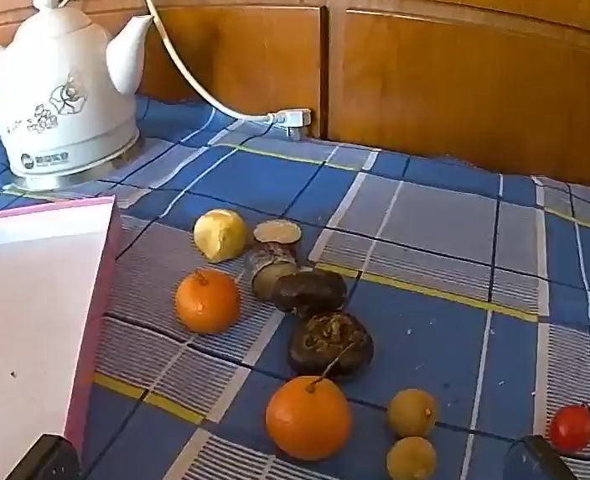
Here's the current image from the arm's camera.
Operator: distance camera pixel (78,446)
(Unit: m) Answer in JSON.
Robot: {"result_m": 0.225}
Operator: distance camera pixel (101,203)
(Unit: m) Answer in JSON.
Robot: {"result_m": 0.392}
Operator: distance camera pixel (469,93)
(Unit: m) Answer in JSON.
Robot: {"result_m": 0.508}
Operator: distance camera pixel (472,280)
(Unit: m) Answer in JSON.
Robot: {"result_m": 0.364}
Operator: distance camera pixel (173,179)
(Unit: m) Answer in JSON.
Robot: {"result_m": 0.487}
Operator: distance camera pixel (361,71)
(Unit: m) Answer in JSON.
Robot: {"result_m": 0.539}
